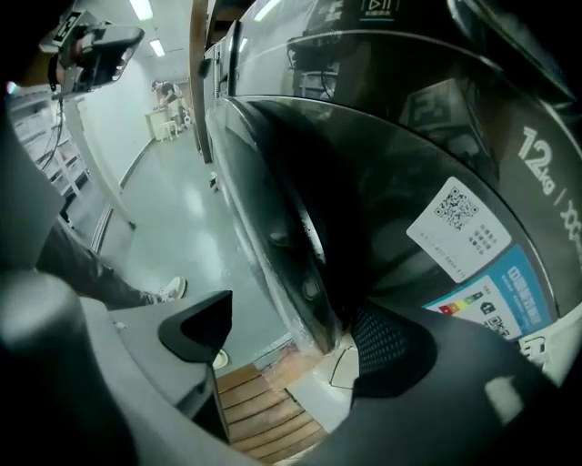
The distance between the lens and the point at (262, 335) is 495 millimeters.
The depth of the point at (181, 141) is 2021 millimeters.
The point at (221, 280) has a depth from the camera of 635 millimeters.
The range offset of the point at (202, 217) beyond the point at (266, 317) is 337 millimeters.
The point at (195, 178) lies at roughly 1193 millimeters from the camera.
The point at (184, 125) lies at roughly 2589 millimeters from the camera.
